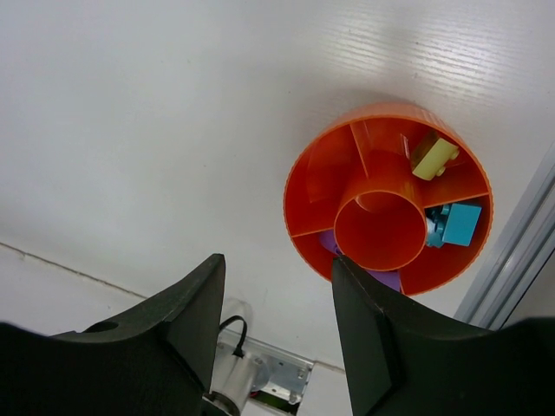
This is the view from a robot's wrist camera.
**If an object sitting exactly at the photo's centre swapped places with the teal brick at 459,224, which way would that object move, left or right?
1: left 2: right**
2

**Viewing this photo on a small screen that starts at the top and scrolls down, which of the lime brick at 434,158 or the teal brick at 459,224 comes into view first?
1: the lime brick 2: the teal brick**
1

